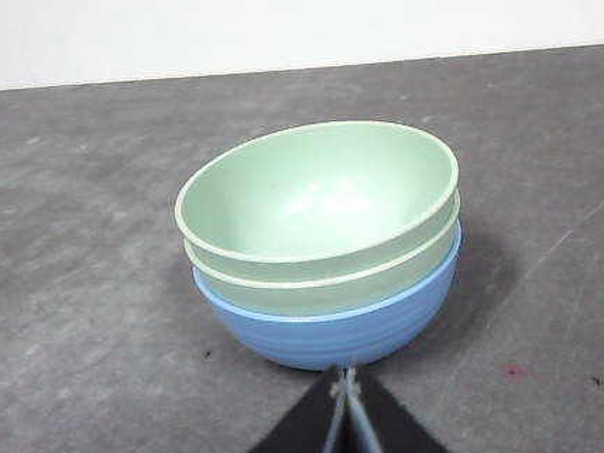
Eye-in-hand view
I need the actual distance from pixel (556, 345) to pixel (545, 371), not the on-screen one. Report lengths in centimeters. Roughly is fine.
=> 2 cm
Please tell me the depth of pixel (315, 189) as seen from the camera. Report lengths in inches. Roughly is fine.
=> 14 in
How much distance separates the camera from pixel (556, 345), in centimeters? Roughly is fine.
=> 30 cm
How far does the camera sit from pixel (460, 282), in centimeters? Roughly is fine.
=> 36 cm
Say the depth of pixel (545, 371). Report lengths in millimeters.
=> 289 mm
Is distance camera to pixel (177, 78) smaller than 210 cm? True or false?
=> true
